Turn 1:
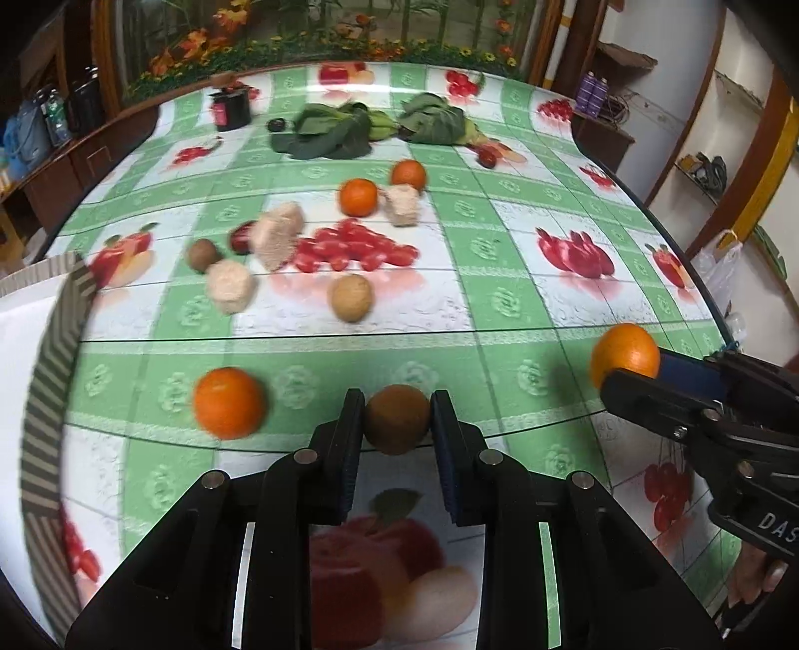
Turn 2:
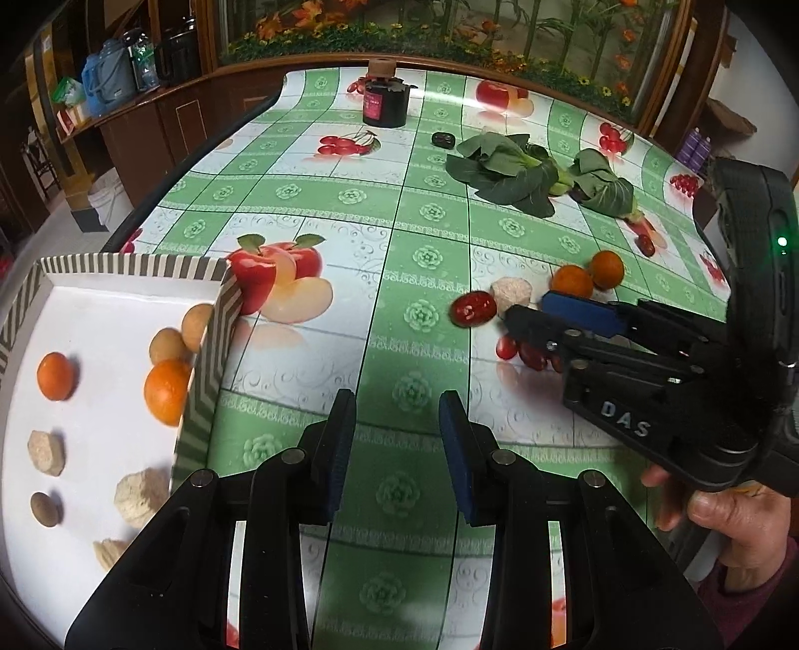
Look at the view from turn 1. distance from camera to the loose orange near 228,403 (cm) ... 10.8
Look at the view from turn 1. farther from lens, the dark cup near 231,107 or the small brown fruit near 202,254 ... dark cup
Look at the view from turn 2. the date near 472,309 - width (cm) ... 2.0
